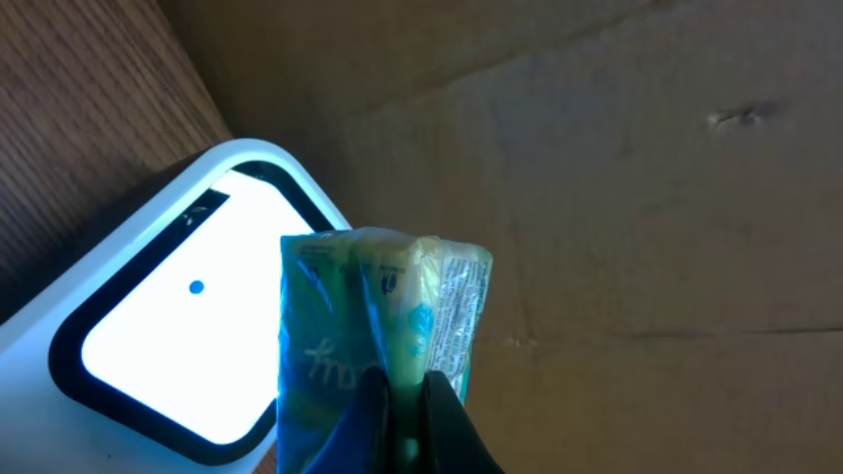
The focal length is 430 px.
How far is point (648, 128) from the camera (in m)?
0.159
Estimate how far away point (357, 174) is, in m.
0.223
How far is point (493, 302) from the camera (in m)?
0.229
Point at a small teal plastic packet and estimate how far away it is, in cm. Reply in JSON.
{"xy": [385, 289], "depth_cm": 8.7}
